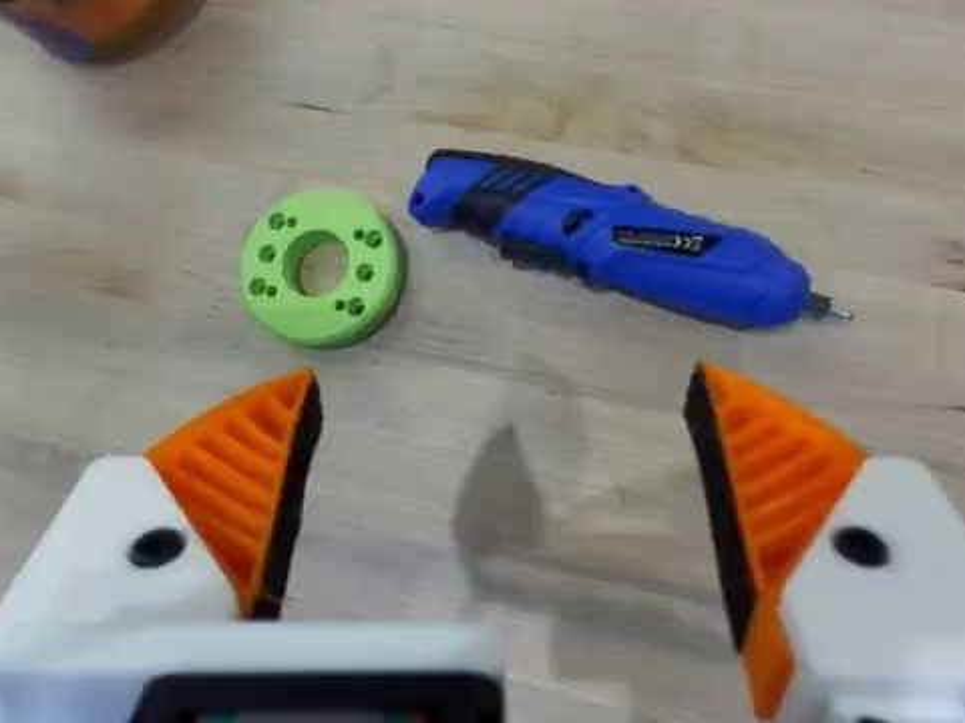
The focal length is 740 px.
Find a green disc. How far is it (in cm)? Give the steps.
Location: (330, 320)
Edges: (265, 327), (379, 213)
Span in pixels = √((379 − 265)² + (327 − 213)²) = 161 px
Physical span ≈ 8.7 cm
Distance from the camera = focal length × physical span / span in pixels = 740 × 8.7 / 161 = 40.0 cm
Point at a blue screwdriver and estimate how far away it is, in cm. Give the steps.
Location: (567, 223)
Edges: (420, 180), (831, 299)
Span in pixels = √((831 − 420)² + (299 − 180)²) = 428 px
Physical span ≈ 21.8 cm
Distance from the camera = focal length × physical span / span in pixels = 740 × 21.8 / 428 = 37.7 cm
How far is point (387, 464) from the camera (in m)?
0.395
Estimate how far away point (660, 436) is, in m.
0.378
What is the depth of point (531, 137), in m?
0.419
